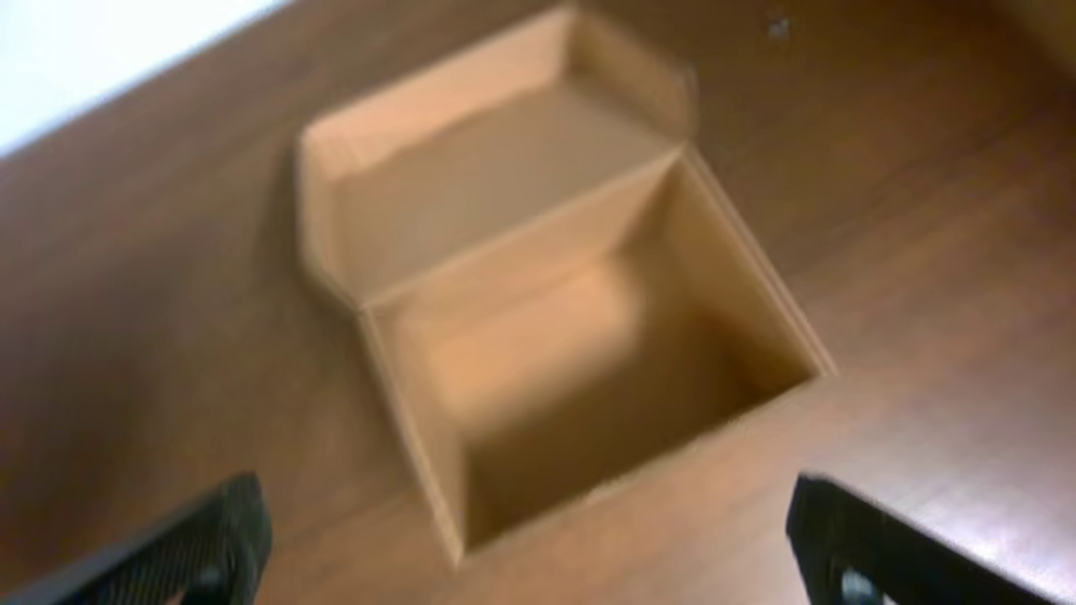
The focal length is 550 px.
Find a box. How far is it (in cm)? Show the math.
Position in the image: (532, 251)
Opposite edges: (443, 60), (641, 465)
Apparent size = √((641 - 443)² + (465 - 60)²) = 451 px
True size ≈ 28.4 cm
Distance from the camera = focal length × true size / apparent size = 550 × 28.4 / 451 = 34.6 cm
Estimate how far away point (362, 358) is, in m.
0.378
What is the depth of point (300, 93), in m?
0.445
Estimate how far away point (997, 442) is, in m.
0.322
